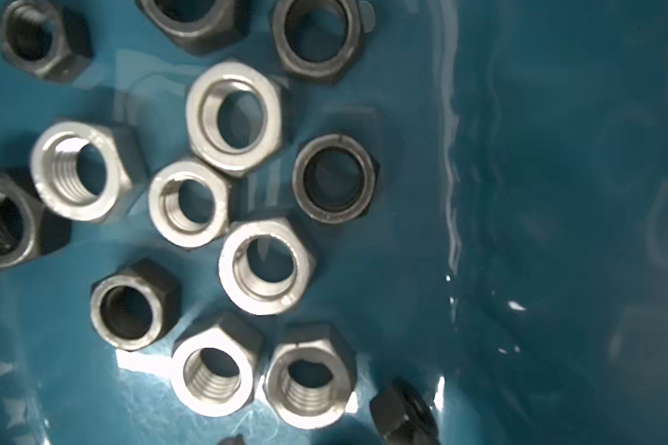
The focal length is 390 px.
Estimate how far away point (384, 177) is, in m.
0.104
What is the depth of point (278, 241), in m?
0.107
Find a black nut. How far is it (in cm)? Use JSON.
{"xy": [204, 20], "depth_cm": 8.8}
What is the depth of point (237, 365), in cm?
11.5
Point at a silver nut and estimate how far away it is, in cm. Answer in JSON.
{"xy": [67, 137], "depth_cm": 9.8}
